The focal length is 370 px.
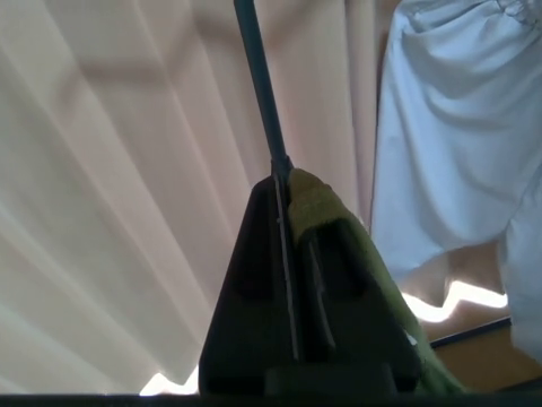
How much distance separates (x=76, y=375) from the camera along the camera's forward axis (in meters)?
1.04

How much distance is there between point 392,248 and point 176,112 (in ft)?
1.86

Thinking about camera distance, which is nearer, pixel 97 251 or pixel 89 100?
pixel 89 100

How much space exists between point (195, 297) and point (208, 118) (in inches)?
18.73

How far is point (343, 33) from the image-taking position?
537 mm

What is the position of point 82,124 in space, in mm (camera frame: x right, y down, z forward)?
(-294, -123, 561)

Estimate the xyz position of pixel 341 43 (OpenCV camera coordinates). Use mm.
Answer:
(105, -239, 547)

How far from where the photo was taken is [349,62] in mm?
578

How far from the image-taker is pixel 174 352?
111.5 cm

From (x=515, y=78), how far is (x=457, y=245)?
0.40m

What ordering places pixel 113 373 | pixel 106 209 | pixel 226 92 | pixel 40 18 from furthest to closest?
1. pixel 113 373
2. pixel 106 209
3. pixel 226 92
4. pixel 40 18

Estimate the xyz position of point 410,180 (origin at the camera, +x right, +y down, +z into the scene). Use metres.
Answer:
(0.277, -0.047, 0.738)

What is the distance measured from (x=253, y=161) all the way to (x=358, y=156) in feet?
0.65

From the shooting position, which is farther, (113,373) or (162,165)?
(113,373)

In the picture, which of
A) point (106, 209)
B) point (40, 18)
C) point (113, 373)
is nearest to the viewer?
point (40, 18)

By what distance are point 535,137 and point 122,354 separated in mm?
1090

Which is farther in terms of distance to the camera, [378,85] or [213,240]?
[213,240]

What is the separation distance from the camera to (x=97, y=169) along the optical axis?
2.096 feet

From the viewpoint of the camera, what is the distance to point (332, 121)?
0.65 m

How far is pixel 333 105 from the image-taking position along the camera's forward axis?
629 millimetres

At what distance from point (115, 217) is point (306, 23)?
0.52 metres

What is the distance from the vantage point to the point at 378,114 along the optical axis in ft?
2.15

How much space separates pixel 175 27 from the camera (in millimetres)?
537
